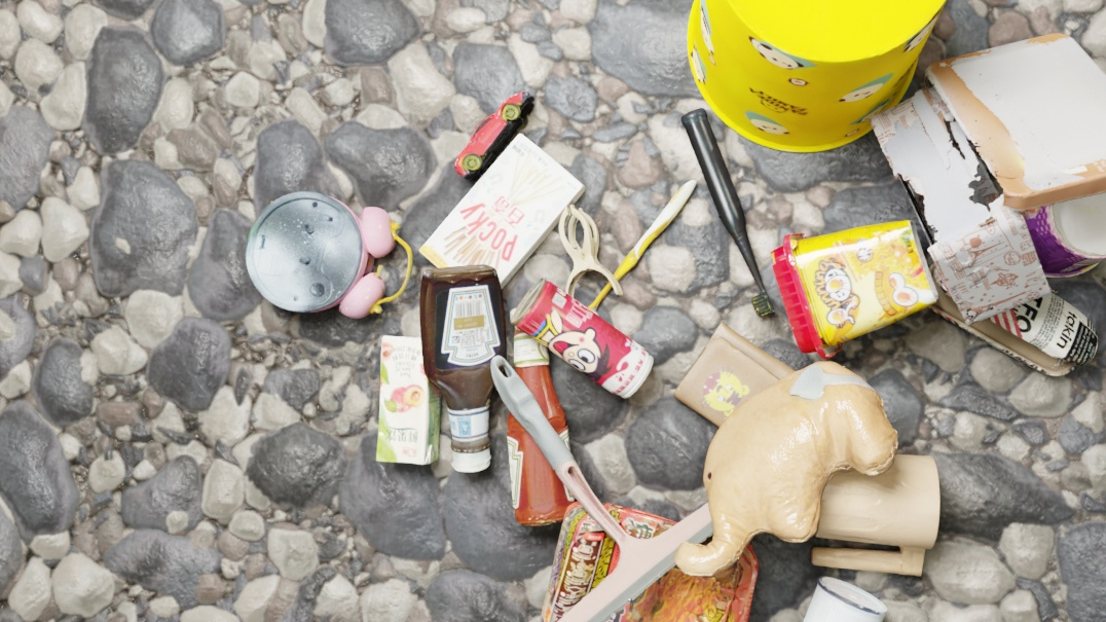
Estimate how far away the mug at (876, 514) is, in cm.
87.7
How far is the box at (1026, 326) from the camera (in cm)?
89.3
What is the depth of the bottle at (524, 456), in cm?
91.0
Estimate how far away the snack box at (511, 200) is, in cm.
93.7
